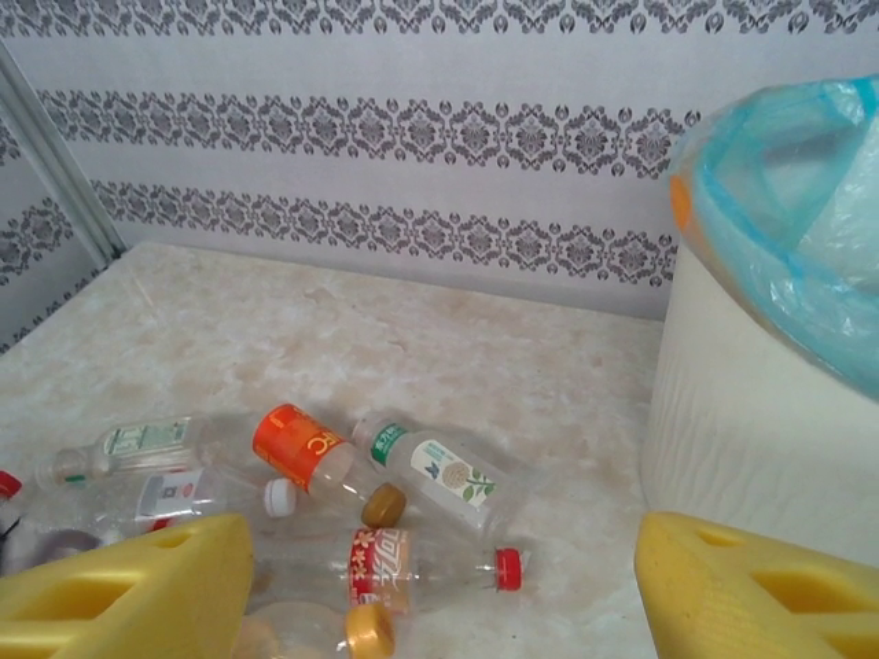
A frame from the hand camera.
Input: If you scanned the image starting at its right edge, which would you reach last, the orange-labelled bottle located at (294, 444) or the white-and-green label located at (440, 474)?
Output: the orange-labelled bottle
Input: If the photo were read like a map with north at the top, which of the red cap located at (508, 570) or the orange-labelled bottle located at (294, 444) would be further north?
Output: the orange-labelled bottle
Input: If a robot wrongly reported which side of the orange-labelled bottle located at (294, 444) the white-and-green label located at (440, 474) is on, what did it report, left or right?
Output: left
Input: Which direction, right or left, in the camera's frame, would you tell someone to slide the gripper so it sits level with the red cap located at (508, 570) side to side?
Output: right
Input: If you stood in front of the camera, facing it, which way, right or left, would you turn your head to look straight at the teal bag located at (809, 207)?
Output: left
